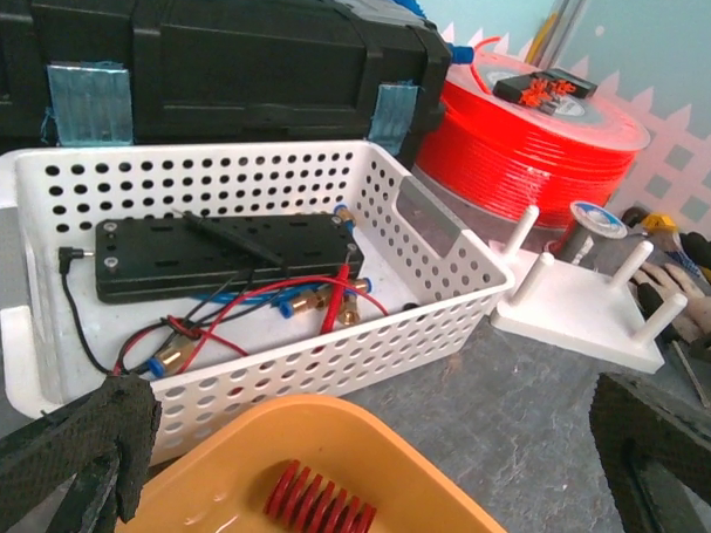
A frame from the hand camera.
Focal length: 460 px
Prompt: From where the fingers are now, what move reaches the red coil spring seen at 321,507? Give all three directions.
1. 3 centimeters to the left, then 14 centimeters up, then 8 centimeters forward
2. 3 centimeters to the right, then 14 centimeters down, then 8 centimeters forward
3. 3 centimeters to the left, then 14 centimeters down, then 8 centimeters forward
4. 3 centimeters to the right, then 14 centimeters up, then 8 centimeters forward
Response: 3. 3 centimeters to the left, then 14 centimeters down, then 8 centimeters forward

Prompt: How far must I translate sideways so my jaws align with the white peg stand seen at 580,318?
1. 19 centimeters to the left
2. 19 centimeters to the right
Response: 2. 19 centimeters to the right

Prompt: If we only count the gripper's forward direction, how far is the white peg stand seen at 580,318 from the fingertips?
1. 30 centimeters
2. 19 centimeters
Response: 1. 30 centimeters

Prompt: Along the approach axis only, how far from the fingertips to the orange tray seen at 381,443?
1. 10 centimeters
2. 19 centimeters
Response: 1. 10 centimeters

